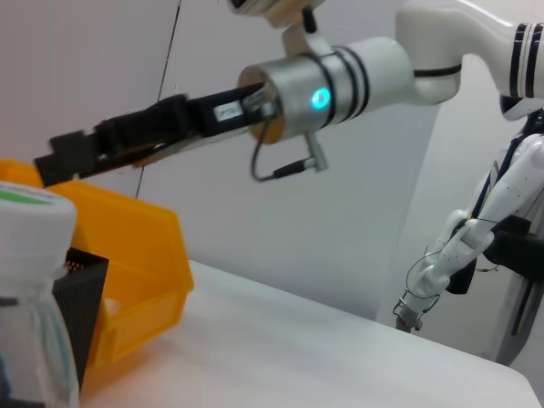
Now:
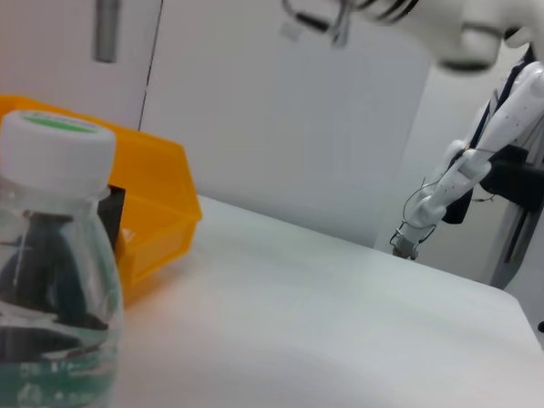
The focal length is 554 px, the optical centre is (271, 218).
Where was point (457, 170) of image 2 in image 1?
[460, 239]
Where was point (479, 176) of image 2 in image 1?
[482, 246]
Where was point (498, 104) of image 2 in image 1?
[499, 175]
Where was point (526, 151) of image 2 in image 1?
[528, 222]
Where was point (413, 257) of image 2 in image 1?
[417, 328]
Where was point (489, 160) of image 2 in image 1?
[492, 230]
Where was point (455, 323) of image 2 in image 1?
[460, 405]
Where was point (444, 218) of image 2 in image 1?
[448, 288]
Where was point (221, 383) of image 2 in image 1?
out of view
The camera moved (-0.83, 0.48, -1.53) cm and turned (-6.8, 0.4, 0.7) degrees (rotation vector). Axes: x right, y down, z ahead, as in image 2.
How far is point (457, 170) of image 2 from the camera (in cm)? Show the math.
Match in image 1: (460, 239)
Lens distortion: small
Without the rotation = (460, 239) rotated by (6.8, -0.4, -0.7) degrees = (456, 171)
Disparity in x = 456 - 457 = -1 px, too small to triangulate
Depth by eye: about 189.1 cm
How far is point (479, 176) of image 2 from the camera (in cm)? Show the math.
Match in image 1: (482, 246)
Lens distortion: small
Without the rotation = (482, 246) rotated by (6.8, -0.4, -0.7) degrees = (478, 178)
Disparity in y = 178 - 176 = 2 px, too small to triangulate
Depth by eye: about 186.8 cm
